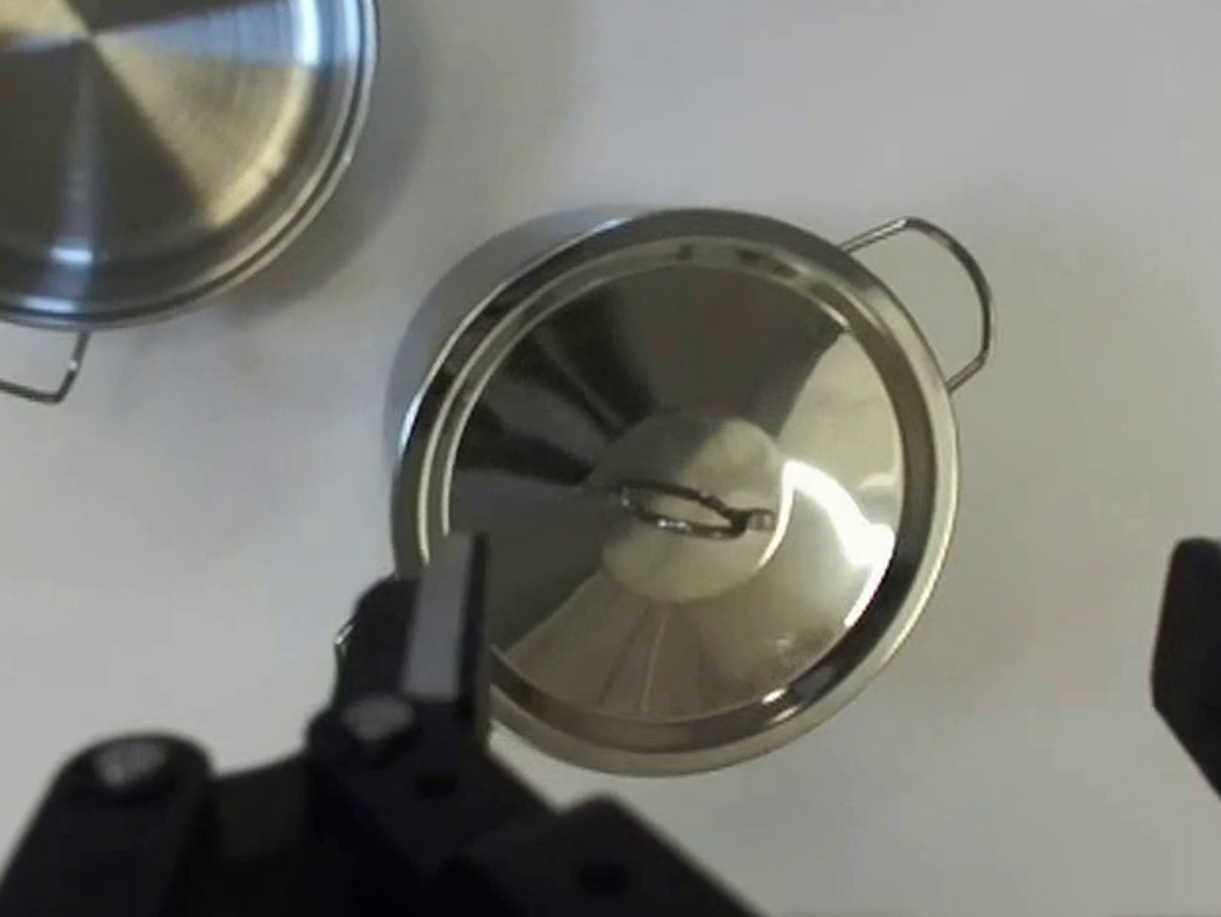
1. How far should the jaws open to grab the shorter silver pot located at (672,416) in meters? Number only.
0.098
2. please estimate depth for the shorter silver pot located at (672,416)
[meters] Number only.
0.239
